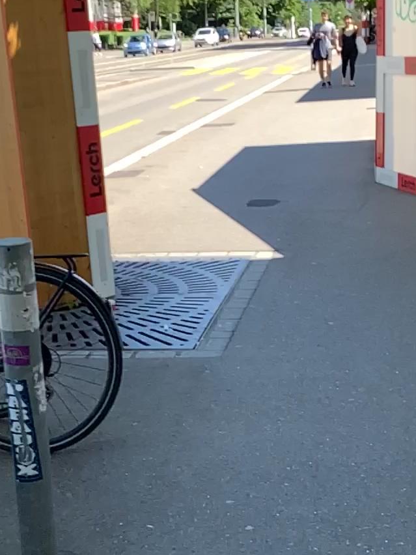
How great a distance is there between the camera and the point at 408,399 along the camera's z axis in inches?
159

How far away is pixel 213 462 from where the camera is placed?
141 inches

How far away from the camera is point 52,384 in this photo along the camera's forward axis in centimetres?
442

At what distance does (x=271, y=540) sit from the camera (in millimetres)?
2992

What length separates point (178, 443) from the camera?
3.77 m

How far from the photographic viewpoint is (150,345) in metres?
4.99
